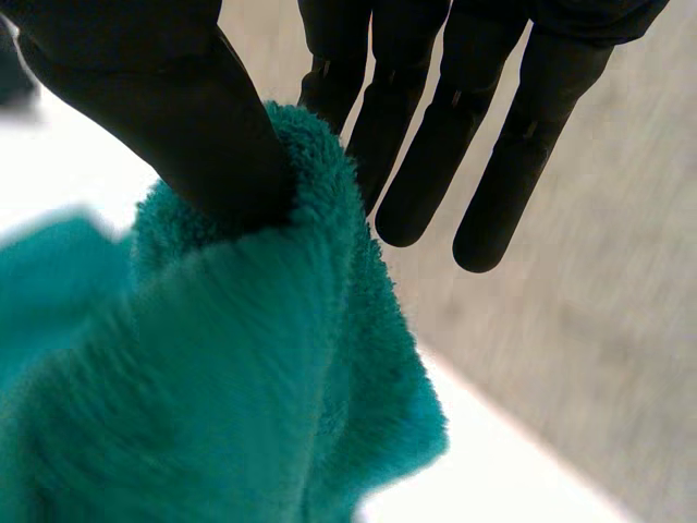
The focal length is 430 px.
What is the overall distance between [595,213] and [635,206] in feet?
0.137

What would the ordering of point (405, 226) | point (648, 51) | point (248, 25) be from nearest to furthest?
point (405, 226) < point (648, 51) < point (248, 25)

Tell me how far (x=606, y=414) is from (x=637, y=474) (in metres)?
0.080

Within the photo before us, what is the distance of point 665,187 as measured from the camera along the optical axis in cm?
48.3

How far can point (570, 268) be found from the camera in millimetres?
532

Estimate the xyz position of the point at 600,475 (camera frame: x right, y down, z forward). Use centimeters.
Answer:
(32.6, 27.7, 54.1)

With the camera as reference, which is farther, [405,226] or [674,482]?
[674,482]

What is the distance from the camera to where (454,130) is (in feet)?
0.429

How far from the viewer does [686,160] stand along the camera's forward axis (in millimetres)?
472

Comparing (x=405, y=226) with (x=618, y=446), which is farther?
(x=618, y=446)

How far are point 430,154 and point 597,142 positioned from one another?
0.478 metres

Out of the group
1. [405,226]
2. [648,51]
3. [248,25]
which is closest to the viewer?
[405,226]

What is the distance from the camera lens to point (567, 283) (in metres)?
0.535

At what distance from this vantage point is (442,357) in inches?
23.80

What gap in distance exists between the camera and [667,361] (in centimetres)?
49.9

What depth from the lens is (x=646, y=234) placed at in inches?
19.49

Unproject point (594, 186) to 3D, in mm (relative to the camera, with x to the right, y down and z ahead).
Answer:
(300, -86, 513)

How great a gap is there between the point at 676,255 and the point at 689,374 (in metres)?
0.139

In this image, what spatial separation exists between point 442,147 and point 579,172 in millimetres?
469

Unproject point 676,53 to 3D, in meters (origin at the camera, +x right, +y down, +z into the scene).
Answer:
(0.365, -0.224, 0.467)

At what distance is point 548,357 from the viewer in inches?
21.70

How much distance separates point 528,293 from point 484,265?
18.61 inches

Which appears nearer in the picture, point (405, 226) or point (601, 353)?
point (405, 226)
